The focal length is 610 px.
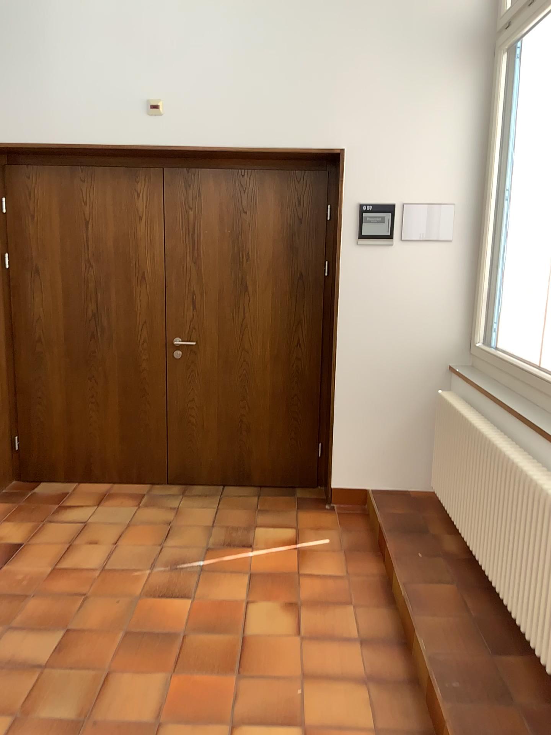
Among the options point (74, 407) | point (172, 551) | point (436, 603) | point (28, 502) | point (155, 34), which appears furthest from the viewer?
point (74, 407)

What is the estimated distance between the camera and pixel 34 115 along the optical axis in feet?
11.9

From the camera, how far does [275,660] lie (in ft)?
7.94

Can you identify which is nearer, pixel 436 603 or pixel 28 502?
pixel 436 603

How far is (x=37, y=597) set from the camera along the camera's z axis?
2797mm

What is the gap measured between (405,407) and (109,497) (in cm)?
198

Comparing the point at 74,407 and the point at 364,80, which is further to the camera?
the point at 74,407

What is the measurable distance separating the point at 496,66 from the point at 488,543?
2.62 m

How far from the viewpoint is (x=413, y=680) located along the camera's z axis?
2322 mm

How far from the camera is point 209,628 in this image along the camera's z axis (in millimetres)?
2609

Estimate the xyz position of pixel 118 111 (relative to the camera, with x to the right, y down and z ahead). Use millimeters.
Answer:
(-918, -1449, 3582)

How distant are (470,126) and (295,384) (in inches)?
75.0

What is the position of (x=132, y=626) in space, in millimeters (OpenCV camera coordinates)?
(-609, 1140, 2617)

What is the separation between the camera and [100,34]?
3.50 metres

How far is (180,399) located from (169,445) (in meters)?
0.34

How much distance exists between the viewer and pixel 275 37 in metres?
3.49

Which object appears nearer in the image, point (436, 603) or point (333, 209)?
point (436, 603)

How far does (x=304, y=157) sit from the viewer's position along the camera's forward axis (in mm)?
3793

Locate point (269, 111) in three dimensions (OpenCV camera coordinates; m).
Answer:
(-0.03, -1.44, 3.56)

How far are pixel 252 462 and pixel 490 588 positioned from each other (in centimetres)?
190

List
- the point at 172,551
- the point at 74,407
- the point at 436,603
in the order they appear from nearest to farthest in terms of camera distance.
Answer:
the point at 436,603
the point at 172,551
the point at 74,407

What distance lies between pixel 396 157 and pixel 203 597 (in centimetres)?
262

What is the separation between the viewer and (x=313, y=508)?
3857mm
